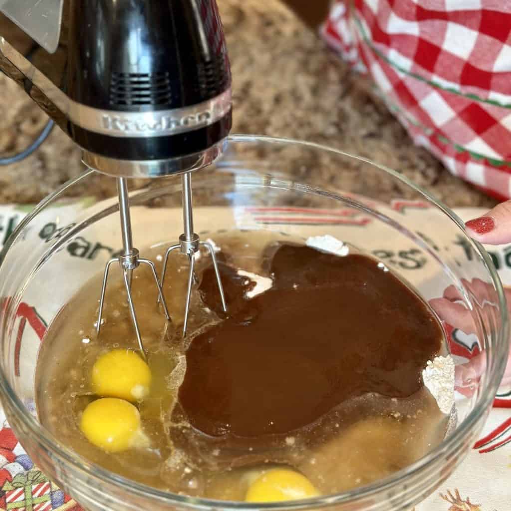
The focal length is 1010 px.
Input: Guess how far the chrome band on mixer is from the lens.
A. 52.1 cm B. 11.5 cm C. 24.5 cm
Output: A. 52.1 cm
Input: What distance is the egg yolk near x=280, y=487 from the camera at?
A. 28.2 cm B. 59.0 cm
Output: B. 59.0 cm
Input: Looking at this photo, what's the depth of the mixer vent slot near x=140, y=89?
A. 51.6 cm B. 27.3 cm
Output: A. 51.6 cm
Input: How much farther from the camera is pixel x=440, y=338 than pixel x=175, y=57?
A. 18.8 cm B. 30.0 cm C. 47.8 cm
Output: A. 18.8 cm
